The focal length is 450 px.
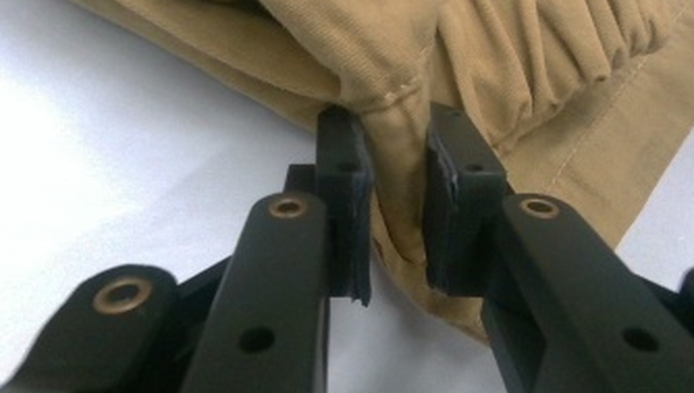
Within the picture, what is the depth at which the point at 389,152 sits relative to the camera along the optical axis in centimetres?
7.7

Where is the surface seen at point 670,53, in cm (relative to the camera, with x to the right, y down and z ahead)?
(8.5, -3.8, 11.4)

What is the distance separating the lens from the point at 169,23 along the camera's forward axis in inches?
3.27

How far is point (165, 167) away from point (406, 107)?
6.0cm

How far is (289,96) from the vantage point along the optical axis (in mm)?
94

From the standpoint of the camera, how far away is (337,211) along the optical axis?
0.070 metres

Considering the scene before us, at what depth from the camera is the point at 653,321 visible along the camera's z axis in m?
0.047

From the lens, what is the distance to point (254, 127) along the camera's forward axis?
109 mm

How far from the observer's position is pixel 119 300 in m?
0.055

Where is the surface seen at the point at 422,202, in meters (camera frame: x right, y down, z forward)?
(0.014, 0.001, 0.083)

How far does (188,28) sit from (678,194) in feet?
0.426

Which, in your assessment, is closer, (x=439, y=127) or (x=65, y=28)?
(x=439, y=127)

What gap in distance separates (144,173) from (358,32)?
6.2 cm

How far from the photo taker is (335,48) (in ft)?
0.222

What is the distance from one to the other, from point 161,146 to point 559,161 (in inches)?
3.59

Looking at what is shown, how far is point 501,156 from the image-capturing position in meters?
0.099

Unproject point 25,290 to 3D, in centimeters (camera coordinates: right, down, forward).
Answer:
(-6.6, 1.9, 9.4)

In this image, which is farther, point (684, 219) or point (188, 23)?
point (684, 219)

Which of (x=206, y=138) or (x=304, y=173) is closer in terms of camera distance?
(x=304, y=173)

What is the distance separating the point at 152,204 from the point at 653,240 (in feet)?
0.411
